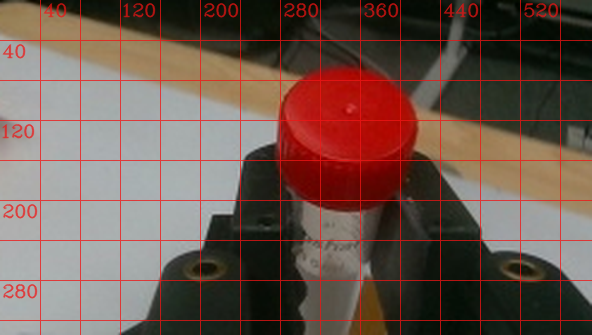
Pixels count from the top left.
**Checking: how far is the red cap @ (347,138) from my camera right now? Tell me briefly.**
Somewhere near 6.7 centimeters.

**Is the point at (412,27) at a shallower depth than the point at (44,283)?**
No.

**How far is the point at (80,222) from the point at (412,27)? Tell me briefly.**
Roughly 177.2 centimeters in a straight line.

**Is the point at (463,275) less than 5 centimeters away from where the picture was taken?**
No.

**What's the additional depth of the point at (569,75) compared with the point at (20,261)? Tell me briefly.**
Roughly 138.1 centimeters.

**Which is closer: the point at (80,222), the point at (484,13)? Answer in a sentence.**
The nearer one is the point at (80,222).

